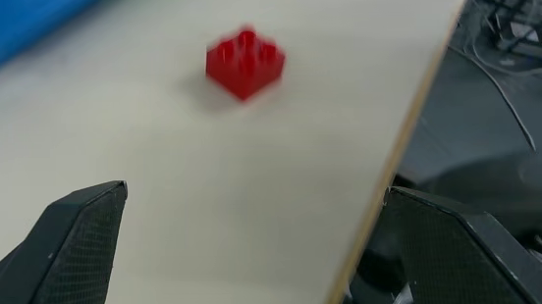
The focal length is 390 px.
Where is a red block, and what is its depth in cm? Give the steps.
Pixel: (245, 62)
Edge pixels: (216, 81), (274, 43)
Apparent span = √((274 − 216)² + (81 − 43)²) = 69 px
True span ≈ 3.8 cm
Depth = focal length × true span / apparent span = 390 × 3.8 / 69 = 21.5 cm
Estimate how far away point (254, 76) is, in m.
0.204
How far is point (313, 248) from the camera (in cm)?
15.5
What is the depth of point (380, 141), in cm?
19.2
